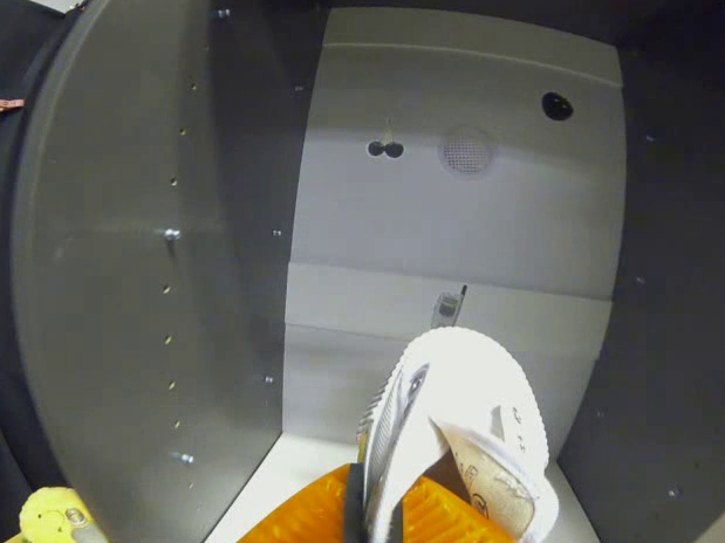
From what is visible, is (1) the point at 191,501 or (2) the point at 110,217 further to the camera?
(1) the point at 191,501

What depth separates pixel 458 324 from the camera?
1.220 ft

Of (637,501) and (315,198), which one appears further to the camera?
(315,198)

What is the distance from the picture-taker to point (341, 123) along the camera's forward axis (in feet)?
1.198

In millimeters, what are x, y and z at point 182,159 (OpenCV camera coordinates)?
(-100, -73, 190)

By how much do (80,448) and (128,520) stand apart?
0.069m

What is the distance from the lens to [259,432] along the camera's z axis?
32.9 centimetres

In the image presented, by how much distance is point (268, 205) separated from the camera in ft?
1.031

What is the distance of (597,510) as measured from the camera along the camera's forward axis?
0.835ft

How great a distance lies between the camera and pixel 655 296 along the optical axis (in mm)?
276

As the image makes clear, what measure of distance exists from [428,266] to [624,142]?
0.913 feet

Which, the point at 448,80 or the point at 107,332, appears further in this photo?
the point at 448,80

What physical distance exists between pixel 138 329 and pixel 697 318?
37.6 cm

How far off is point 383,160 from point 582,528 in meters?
0.472

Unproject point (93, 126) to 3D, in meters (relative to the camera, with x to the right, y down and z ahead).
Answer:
(-0.114, -0.073, 0.122)

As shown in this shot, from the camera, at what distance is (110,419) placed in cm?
14.5

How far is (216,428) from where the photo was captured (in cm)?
24.9
